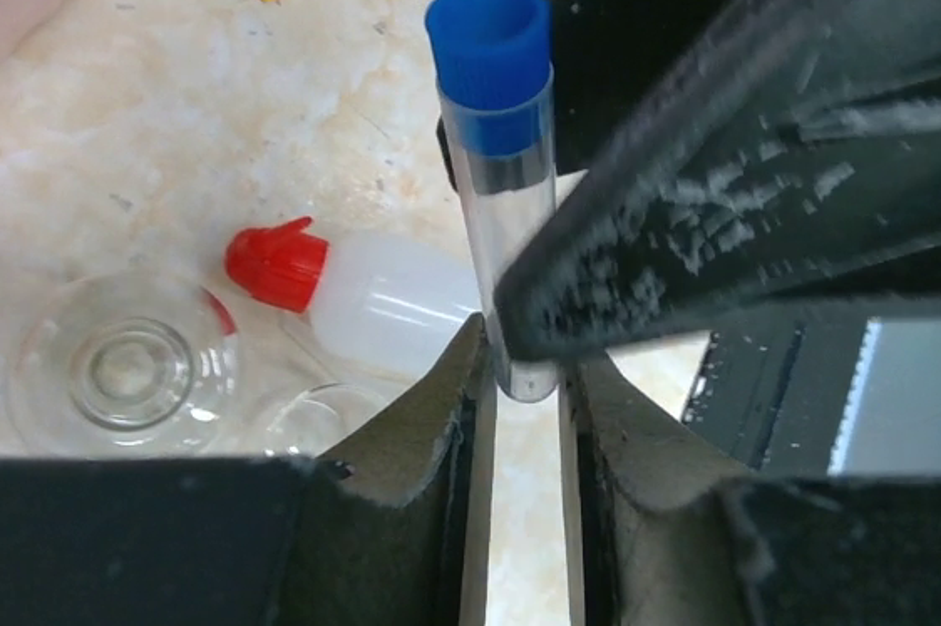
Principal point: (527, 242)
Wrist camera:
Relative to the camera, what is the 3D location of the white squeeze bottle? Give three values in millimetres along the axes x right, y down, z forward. (-61, 22, 311)
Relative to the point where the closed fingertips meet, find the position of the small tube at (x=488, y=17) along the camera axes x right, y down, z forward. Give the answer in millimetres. (-4, -42, -76)
